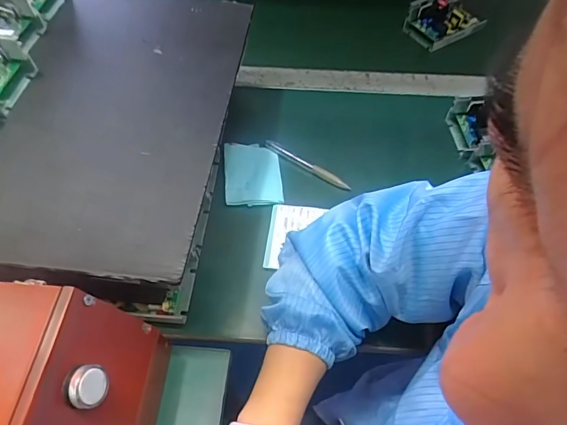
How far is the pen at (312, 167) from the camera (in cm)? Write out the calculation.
Opposite edges: (264, 142), (350, 190)
Actual size across the view: about 13.7 cm
Size in the image = sqrt((350 - 264)^2 + (190 - 142)^2) = 98 px
Focal length: about 410 px
Depth = focal length * actual size / size in the image = 410 * 13.7 / 98 = 57.3 cm
